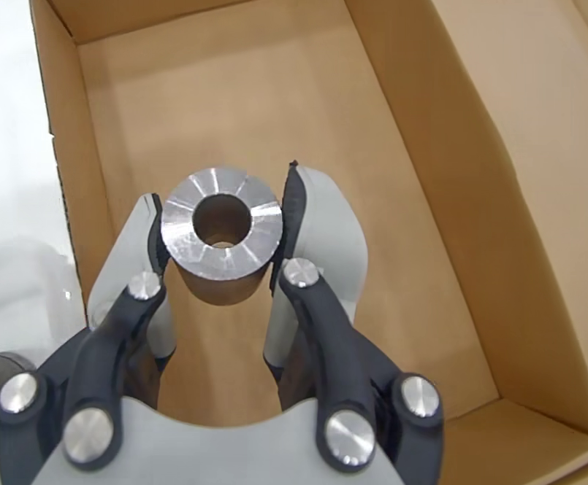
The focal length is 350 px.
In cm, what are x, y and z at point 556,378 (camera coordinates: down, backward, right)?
(6.7, -19.5, 12.9)

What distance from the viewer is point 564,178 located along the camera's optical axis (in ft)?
0.649

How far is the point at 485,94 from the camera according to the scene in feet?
0.598

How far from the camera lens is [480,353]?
0.785ft

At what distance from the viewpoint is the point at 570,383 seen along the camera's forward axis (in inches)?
7.39

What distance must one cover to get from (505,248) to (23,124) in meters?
0.304

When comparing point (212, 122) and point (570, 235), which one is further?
point (212, 122)

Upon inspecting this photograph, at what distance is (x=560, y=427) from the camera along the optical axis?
196 millimetres

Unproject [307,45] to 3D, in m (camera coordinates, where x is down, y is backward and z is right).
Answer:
(-0.141, -0.236, 0.010)

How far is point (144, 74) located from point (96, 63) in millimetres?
36

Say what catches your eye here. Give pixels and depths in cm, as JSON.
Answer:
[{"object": "steel sleeve", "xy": [187, 238], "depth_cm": 10.3}]

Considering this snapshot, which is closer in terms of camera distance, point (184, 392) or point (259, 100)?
point (184, 392)

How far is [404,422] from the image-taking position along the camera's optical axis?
0.072 metres

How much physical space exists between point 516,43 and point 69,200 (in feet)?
0.876

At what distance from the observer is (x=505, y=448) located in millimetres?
194

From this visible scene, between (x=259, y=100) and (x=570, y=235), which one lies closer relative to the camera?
(x=570, y=235)

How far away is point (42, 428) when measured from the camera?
0.062m

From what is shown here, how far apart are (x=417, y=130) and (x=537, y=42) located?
0.098 metres
